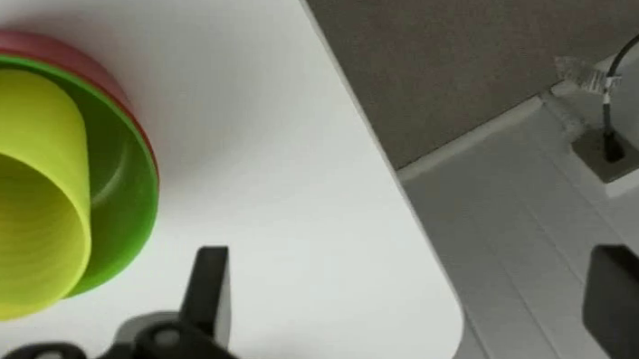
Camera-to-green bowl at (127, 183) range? The depth is 29.9 cm.
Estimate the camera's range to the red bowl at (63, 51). 27.1 cm.
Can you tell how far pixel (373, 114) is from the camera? 131.6 cm from the camera.
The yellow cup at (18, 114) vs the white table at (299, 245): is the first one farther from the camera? Nope.
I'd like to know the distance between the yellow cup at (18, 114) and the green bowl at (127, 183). Around 7.1 cm, point to point.
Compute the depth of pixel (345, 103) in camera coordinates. I'd say 33.1 cm.
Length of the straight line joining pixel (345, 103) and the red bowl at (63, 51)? Somewhere around 13.4 cm.
